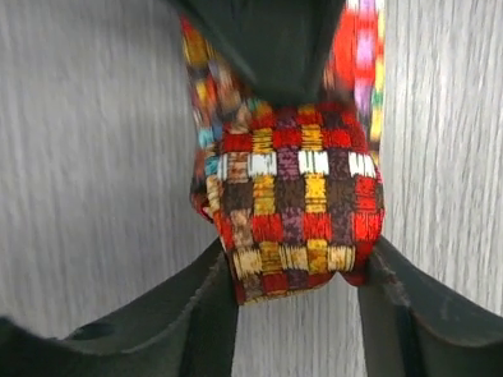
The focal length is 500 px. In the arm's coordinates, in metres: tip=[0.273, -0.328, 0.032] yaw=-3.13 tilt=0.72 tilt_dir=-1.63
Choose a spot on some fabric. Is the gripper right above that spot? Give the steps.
Fabric: pixel (286, 184)
Where the gripper would land: (304, 236)
Error right in the picture ≈ -0.006 m
Error up in the picture ≈ 0.020 m
Picture right, in the arm's axes = (cos(yaw), sin(yaw)) = (cos(-3.13), sin(-3.13)) = (-1.000, -0.012)
Picture up, in the arm's axes = (-sin(yaw), cos(yaw)) = (0.012, -1.000)
Move = error right · picture right + error up · picture up = -0.006 · (-1.000, -0.012) + 0.020 · (0.012, -1.000) = (0.006, -0.020) m
Target = tip + move = (0.273, -0.328) + (0.006, -0.020) = (0.279, -0.348) m
Length of the move = √(0.006² + (-0.020)²) = 0.021 m
Lined up (within 0.02 m)? 0.021 ≥ 0.02, so no
